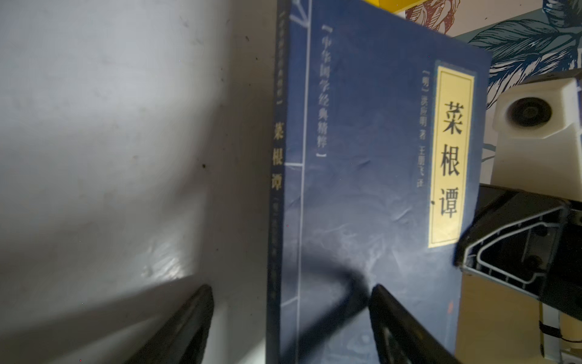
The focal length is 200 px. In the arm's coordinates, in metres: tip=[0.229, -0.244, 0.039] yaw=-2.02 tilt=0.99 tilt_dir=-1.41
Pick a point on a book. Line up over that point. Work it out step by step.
Book: pixel (379, 124)
Where the gripper would land: (288, 296)
Offset right in the image ≈ 0.023 m
Offset up in the image ≈ 0.073 m
Image right, in the arm's axes = (cos(yaw), sin(yaw)) = (cos(-2.02), sin(-2.02)) = (-0.434, -0.901)
Image up, in the arm's axes = (-sin(yaw), cos(yaw)) = (0.901, -0.434)
Move = offset right * image right + offset up * image up = 0.023 * (-0.434, -0.901) + 0.073 * (0.901, -0.434) = (0.056, -0.052) m
New position = tip + move = (0.229, -0.244) + (0.056, -0.052) = (0.285, -0.296) m
Distance to move = sqrt(0.056^2 + (-0.052)^2) = 0.076 m
Already lined up (within 0.02 m)? 0.076 >= 0.02, so no
